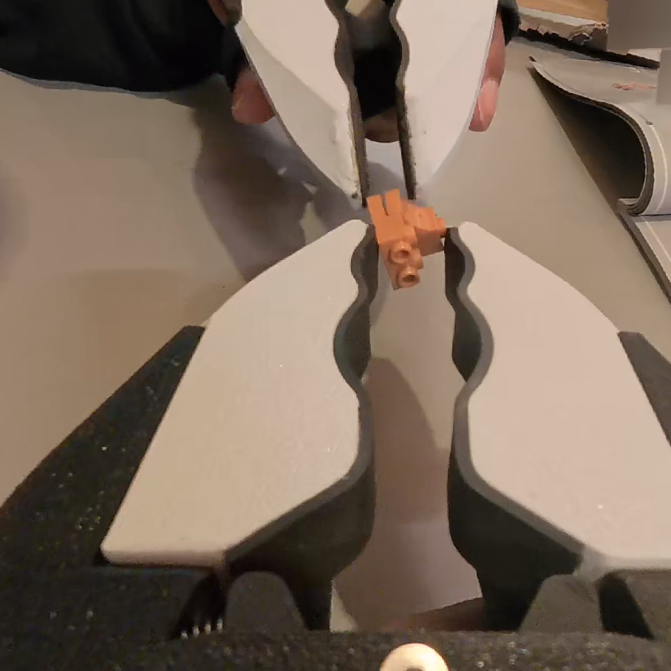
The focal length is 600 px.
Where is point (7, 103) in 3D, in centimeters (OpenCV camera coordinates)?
(-15.2, -11.2, 29.3)

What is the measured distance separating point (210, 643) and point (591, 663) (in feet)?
0.108

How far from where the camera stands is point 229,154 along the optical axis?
0.278 m

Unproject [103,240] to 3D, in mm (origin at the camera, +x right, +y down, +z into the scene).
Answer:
(-88, -39, 242)

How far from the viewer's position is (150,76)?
0.980 ft

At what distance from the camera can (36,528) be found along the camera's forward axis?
0.238ft

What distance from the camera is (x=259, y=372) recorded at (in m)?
0.089

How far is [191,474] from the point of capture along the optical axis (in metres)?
0.076

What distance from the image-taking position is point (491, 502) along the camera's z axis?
0.228 feet

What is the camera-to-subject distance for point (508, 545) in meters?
0.071

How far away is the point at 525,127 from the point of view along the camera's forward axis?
0.305 m

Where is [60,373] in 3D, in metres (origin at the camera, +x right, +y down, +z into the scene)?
(-0.086, 0.010, 0.207)

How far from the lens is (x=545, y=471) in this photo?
0.072 metres
